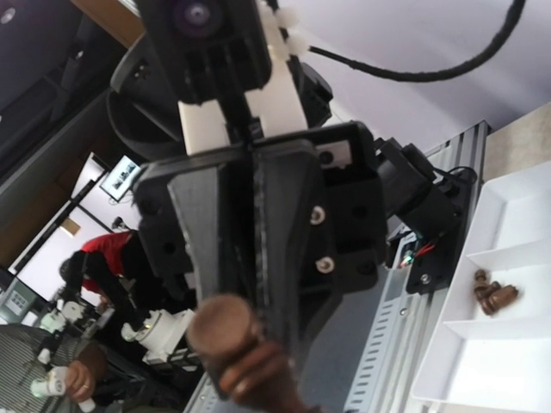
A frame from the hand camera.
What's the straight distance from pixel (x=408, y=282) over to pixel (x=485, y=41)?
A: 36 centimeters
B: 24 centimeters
A
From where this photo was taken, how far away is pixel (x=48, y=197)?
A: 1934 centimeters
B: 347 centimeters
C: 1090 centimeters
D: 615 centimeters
B
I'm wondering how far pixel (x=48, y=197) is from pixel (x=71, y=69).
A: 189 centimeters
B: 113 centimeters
B
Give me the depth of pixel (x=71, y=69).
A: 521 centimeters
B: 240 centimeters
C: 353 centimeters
C
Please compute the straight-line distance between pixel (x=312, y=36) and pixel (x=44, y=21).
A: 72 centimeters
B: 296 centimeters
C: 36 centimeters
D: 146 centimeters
B
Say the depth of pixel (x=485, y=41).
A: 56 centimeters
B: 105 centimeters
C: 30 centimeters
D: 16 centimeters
A
